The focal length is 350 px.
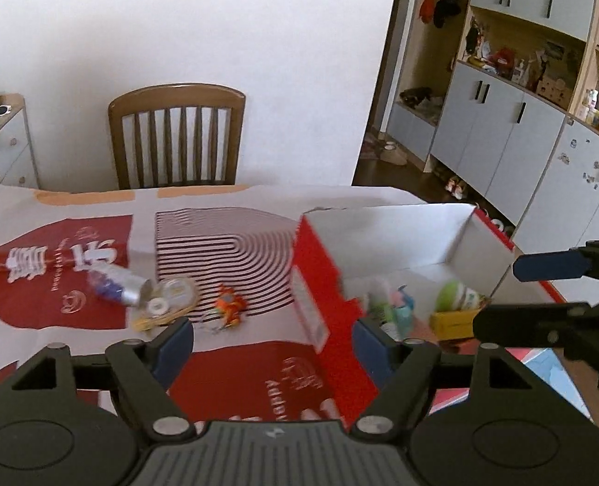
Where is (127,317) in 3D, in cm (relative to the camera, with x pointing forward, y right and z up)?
(34.5, -18.9, -8.3)

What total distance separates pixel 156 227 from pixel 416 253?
0.374 metres

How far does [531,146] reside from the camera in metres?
1.698

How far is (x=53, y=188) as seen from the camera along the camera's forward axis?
1.033 metres

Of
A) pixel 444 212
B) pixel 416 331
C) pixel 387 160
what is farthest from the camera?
pixel 387 160

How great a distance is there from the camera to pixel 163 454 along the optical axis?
4.9cm

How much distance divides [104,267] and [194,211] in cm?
19.5

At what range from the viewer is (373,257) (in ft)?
1.479

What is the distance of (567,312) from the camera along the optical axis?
104 millimetres

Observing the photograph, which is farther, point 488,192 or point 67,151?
point 488,192

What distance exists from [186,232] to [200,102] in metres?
0.740

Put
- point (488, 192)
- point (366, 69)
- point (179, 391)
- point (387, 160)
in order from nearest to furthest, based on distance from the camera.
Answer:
point (179, 391), point (366, 69), point (488, 192), point (387, 160)

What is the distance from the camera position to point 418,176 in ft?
8.653

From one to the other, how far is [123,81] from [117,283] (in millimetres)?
885

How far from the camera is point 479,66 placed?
6.681 ft

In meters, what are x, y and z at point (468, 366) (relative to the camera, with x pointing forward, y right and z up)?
(0.084, 0.047, -0.034)

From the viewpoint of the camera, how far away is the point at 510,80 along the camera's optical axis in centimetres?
195.9

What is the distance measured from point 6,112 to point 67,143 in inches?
10.82

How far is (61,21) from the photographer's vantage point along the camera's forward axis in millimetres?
708

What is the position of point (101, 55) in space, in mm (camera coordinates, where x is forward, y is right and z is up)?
(837, -607, 588)

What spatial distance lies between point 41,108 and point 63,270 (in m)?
0.874

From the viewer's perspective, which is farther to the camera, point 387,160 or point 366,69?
point 387,160

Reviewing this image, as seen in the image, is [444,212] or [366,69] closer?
[444,212]
